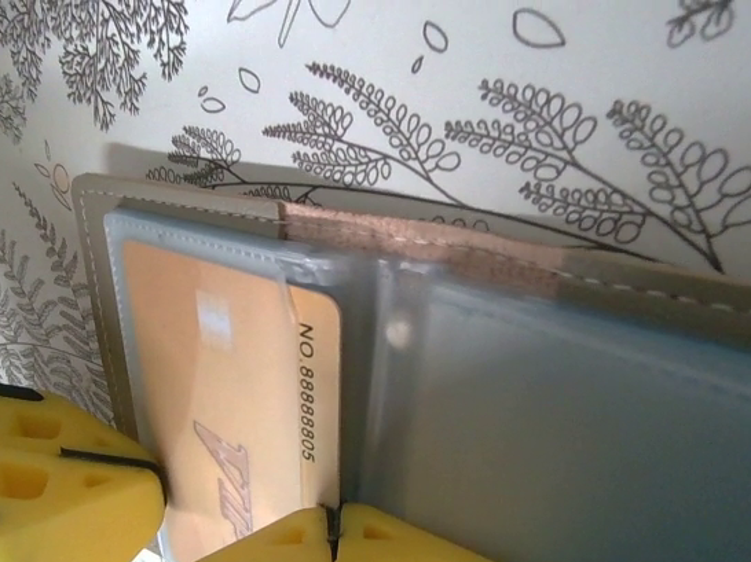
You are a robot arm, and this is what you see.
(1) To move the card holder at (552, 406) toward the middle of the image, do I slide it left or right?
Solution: Left.
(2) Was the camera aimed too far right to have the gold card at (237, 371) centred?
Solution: Yes.
